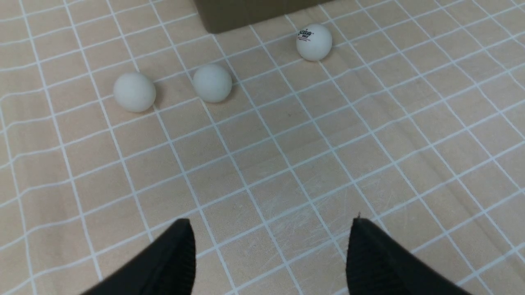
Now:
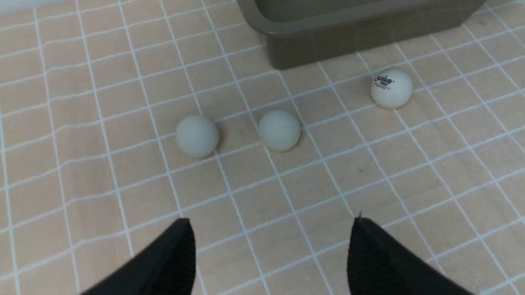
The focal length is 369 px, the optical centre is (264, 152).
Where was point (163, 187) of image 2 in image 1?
[105, 141]
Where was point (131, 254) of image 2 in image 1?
[77, 199]
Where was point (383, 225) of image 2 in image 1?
[309, 159]
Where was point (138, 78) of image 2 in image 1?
[80, 49]
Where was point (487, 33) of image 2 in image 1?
out of view
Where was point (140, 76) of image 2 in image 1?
[81, 47]
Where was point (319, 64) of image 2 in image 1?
[251, 27]
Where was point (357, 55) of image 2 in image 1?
[286, 17]
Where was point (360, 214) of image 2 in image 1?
[288, 151]
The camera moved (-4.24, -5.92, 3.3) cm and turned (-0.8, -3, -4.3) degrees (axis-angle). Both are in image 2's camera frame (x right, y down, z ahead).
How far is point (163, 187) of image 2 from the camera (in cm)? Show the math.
In image 1: (105, 141)
Lens distortion: small
Without the rotation = (105, 141) rotated by (0.8, 3, 4.3) degrees = (129, 125)
Shift in y = 125 - 187 = -62 px
Pixels from centre = 125 - 152 = -27 px
Depth = (focal length * move down - pixels from centre * move ahead) / shift = (369 * (-5.92) - (-27) * 3.3) / (-62) = (-2184.48 - (-89.1)) / (-62) = -2095.38 / (-62) = 33.8 cm
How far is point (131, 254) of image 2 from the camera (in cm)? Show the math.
In image 1: (77, 199)
Lens distortion: small
Without the rotation = (77, 199) rotated by (0.8, 3, 4.3) degrees = (98, 180)
Shift in y = 180 - 254 = -74 px
Pixels from centre = 180 - 152 = 28 px
Depth = (focal length * move down - pixels from centre * move ahead) / shift = (369 * (-5.92) - 28 * 3.3) / (-74) = (-2184.48 - 92.4) / (-74) = -2276.88 / (-74) = 30.8 cm
